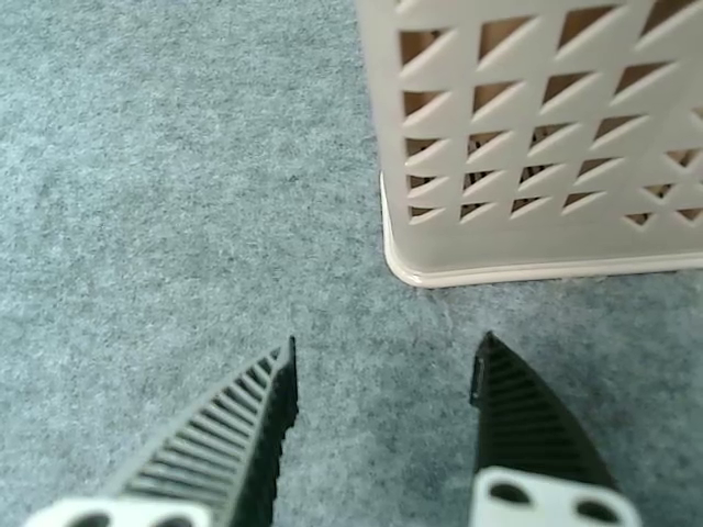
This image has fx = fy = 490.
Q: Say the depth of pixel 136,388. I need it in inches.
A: Roughly 7.4 in
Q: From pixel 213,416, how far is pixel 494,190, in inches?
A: Roughly 3.7 in
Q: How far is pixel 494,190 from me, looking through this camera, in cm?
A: Roughly 13.8 cm
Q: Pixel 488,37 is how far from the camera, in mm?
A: Roughly 99 mm
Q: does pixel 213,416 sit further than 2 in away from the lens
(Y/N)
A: Y
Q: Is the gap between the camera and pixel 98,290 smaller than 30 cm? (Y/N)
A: Y
